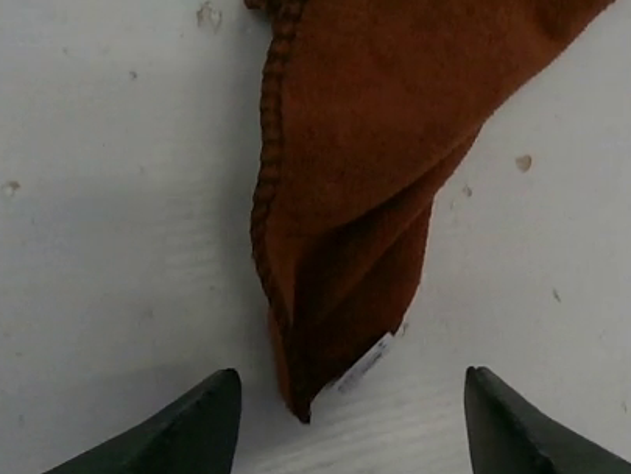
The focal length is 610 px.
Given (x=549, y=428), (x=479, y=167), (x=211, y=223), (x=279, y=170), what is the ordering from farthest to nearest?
(x=479, y=167)
(x=211, y=223)
(x=279, y=170)
(x=549, y=428)

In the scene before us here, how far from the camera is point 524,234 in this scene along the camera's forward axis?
199mm

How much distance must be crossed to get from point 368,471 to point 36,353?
9.9 centimetres

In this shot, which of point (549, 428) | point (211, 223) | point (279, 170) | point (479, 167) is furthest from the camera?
point (479, 167)

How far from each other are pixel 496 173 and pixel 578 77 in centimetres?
4.8

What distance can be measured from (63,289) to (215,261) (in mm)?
39

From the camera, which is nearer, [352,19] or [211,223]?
[352,19]

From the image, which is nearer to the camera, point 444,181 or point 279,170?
point 279,170

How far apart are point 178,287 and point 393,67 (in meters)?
0.081

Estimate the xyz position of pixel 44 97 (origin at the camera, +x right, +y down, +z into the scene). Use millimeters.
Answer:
(-67, -34, 162)

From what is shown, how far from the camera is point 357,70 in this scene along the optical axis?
0.490 ft

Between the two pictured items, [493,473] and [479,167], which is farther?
[479,167]

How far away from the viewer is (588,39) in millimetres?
206

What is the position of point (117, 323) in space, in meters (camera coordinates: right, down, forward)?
(-0.052, 0.023, 0.165)

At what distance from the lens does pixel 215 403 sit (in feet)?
0.401

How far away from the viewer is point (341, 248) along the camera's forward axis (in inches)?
6.48

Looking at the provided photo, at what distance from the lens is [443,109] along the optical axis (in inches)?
6.34

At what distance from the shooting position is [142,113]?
0.551 ft

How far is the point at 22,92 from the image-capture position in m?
0.161

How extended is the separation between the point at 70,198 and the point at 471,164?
0.384 feet

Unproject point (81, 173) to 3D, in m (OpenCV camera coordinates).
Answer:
(-0.059, -0.016, 0.164)

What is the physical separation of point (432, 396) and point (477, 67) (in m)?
0.100

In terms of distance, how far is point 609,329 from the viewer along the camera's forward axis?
20.8cm
